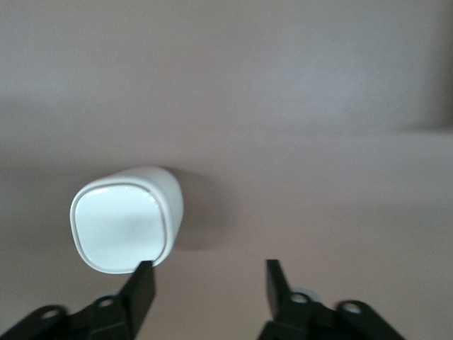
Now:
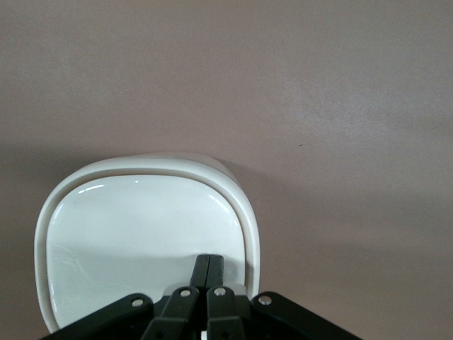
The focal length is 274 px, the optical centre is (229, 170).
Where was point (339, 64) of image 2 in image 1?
[223, 100]
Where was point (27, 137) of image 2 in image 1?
[55, 166]
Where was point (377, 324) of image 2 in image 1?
[276, 250]
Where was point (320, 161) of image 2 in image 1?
[223, 157]
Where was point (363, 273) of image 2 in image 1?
[262, 220]
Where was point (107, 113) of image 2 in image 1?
[96, 147]
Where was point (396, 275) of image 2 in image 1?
[282, 220]
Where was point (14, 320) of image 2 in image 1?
[64, 271]
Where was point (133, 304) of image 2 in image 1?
on the gripper
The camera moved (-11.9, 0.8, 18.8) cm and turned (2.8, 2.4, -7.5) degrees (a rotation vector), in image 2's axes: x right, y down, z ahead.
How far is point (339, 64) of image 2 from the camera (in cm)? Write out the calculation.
Same point in image 1: (223, 100)
Lens distortion: small
Corrected for the turn = (223, 100) rotated by (-2.8, -2.4, 7.5) degrees = (220, 113)
Parallax in x = 220 - 339 = -119 px
Pixels from centre = 220 - 229 = -9 px
Depth = (focal length * move right - pixels from centre * move ahead) / parallax = (274 * (-11.9) - (-9) * 18.8) / (-119) = (-3260.6 - (-169.2)) / (-119) = -3091.4 / (-119) = 26.0 cm
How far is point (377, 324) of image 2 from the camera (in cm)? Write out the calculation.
Same point in image 1: (276, 250)
Lens distortion: small
Corrected for the turn = (276, 250) rotated by (-2.8, -2.4, 7.5) degrees = (253, 269)
Parallax in x = 253 - 377 = -124 px
Pixels from centre = 253 - 229 = 24 px
Depth = (focal length * move right - pixels from centre * move ahead) / parallax = (274 * (-11.9) - 24 * 18.8) / (-124) = (-3260.6 - 451.2) / (-124) = -3711.8 / (-124) = 29.9 cm
